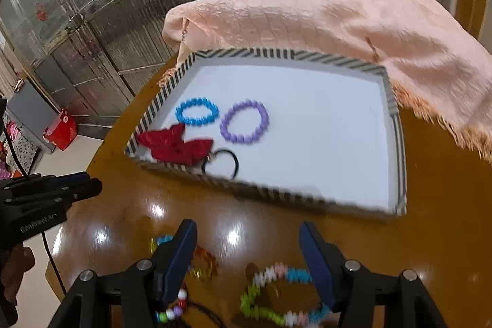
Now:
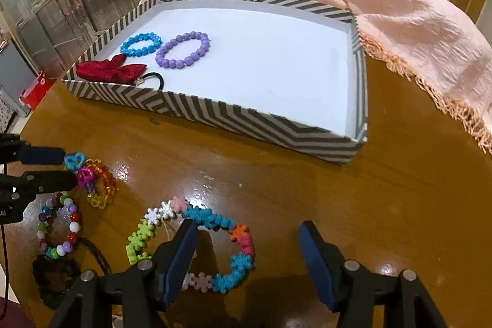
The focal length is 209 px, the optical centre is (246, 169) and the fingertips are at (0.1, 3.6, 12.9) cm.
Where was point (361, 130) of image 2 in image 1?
[402, 201]
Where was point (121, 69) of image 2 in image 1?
[189, 144]
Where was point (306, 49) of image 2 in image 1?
[351, 114]
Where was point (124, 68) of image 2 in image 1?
[192, 144]
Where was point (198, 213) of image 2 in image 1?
[295, 273]
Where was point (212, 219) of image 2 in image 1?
[306, 277]
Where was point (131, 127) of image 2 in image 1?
[215, 205]
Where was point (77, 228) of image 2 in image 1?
[184, 295]
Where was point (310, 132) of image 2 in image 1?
[371, 213]
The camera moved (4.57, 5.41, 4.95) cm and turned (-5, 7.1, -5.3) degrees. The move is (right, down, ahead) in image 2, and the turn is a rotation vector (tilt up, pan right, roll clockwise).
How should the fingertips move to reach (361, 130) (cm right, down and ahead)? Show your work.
In image 1: (402, 201)
Lens distortion: too large to triangulate
Depth ≈ 12.2 cm
Right of the camera ≈ 7.6 cm
Down from the camera ≈ -2.6 cm
Offset = (right, down, depth) - fingertips = (7.6, -2.6, 12.2) - (0.1, 3.6, 12.9) = (7.5, -6.2, -0.7) cm
Between the fingers? no
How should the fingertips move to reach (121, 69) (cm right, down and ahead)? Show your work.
In image 1: (189, 144)
Lens distortion: too large to triangulate
Depth ≈ 18.6 cm
Right of the camera ≈ -14.3 cm
Down from the camera ≈ -11.5 cm
Offset = (right, down, depth) - fingertips = (-14.3, -11.5, 18.6) - (0.1, 3.6, 12.9) = (-14.4, -15.1, 5.7) cm
Between the fingers? no
